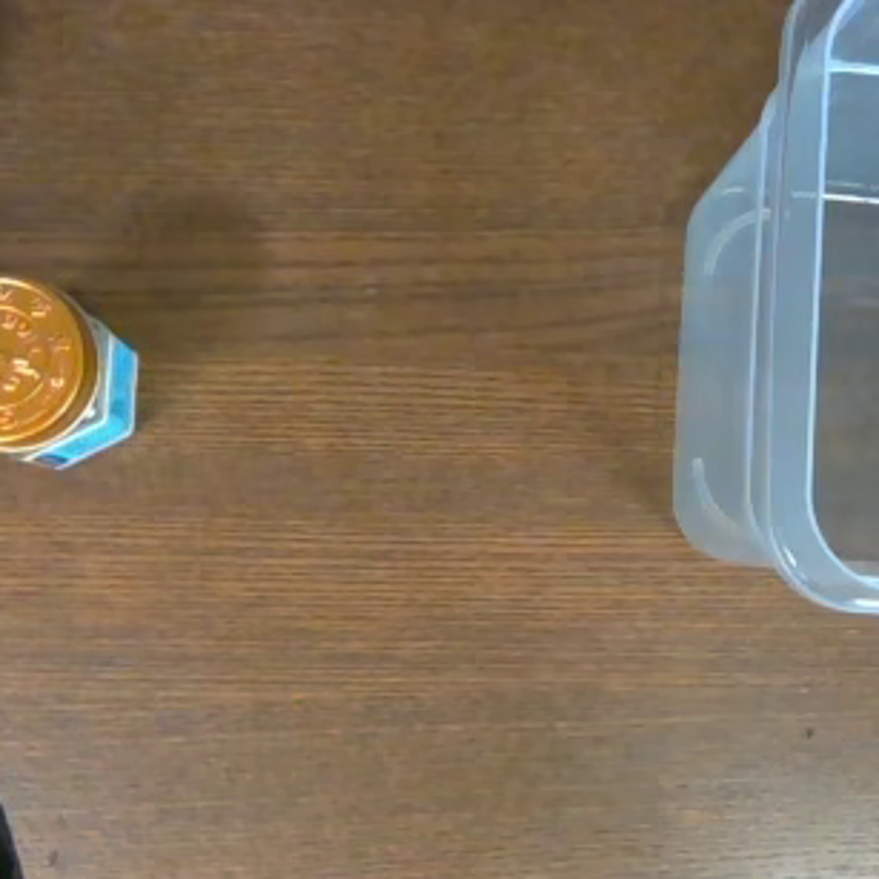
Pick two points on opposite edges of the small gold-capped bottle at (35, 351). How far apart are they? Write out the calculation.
Actual size ≈ 4.0 cm
Opposite edges: (1, 454), (55, 291)
Size in pixels = √((55 − 1)² + (454 − 291)²) = 172 px
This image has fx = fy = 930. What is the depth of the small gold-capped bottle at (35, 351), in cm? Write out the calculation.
Depth = focal length × actual size / size in pixels = 930 × 4.0 / 172 = 21.6 cm
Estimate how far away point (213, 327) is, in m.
0.268
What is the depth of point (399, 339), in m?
0.273
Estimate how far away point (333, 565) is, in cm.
26.9
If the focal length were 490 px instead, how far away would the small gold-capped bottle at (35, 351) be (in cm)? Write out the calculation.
Depth = focal length × actual size / size in pixels = 490 × 4.0 / 172 = 11.4 cm
